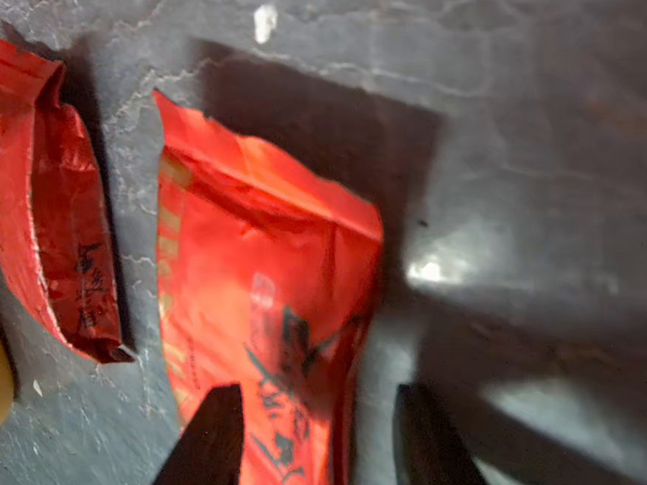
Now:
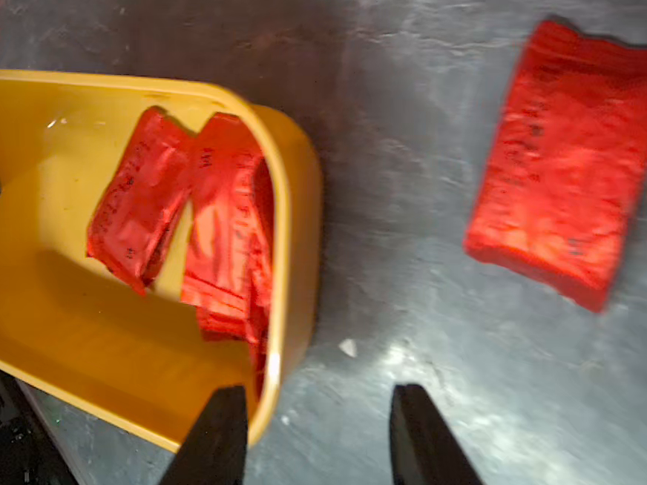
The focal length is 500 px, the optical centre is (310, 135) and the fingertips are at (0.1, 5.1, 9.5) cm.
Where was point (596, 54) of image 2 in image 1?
[16, 77]
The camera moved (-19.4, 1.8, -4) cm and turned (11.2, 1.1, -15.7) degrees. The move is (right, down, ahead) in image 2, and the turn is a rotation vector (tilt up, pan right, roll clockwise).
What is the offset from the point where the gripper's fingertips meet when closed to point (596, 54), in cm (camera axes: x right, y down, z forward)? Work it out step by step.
In image 1: (16, 77)
Lens distortion: small
With the camera's turn undone = (16, 77) rotated by (-11.2, -1.1, 15.7) degrees = (22, 96)
Disparity in x = 22 − 596 = -574 px
Pixels from centre = 22 − 310 = -288 px
Depth = (focal length × move right − pixels from centre × move ahead) ÷ disparity = (500 × (-19.4) − (-288) × (-4)) ÷ (-574) = (-9700 − 1152) ÷ (-574) = -10852 ÷ (-574) = 18.9 cm
Right of the camera ≈ 10.9 cm
Down from the camera ≈ -2.8 cm
Offset = (right, down, depth) − fingertips = (10.9, -2.8, 18.9) − (0.1, 5.1, 9.5) = (10.8, -7.9, 9.4) cm
Would closing now pinch that exact spot? no
